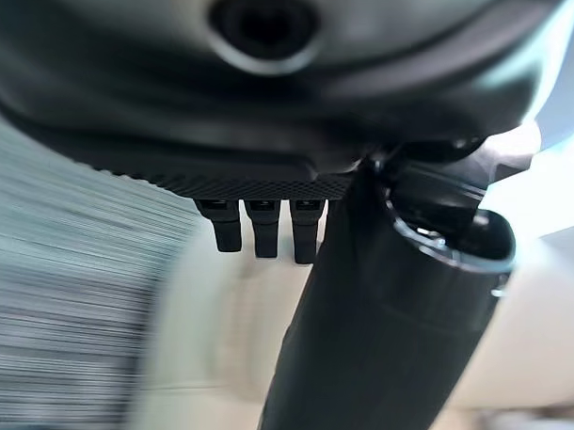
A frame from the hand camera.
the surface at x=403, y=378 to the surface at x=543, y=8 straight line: 7.2 centimeters.
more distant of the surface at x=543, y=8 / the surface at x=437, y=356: The surface at x=437, y=356.
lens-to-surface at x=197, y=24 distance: 4.2 centimeters.
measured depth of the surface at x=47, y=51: 4.5 centimeters.
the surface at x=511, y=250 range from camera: 5.8 centimeters.
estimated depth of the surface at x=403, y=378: 6.4 centimeters.
